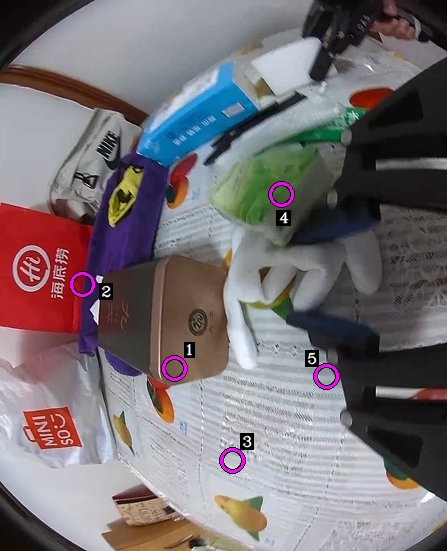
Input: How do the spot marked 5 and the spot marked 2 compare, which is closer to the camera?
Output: spot marked 5
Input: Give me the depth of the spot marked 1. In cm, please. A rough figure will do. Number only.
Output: 11
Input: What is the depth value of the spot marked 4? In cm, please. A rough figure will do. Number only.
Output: 9
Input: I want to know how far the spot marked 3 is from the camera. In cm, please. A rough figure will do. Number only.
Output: 13
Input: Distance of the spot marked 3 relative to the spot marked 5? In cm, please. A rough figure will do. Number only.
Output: 11
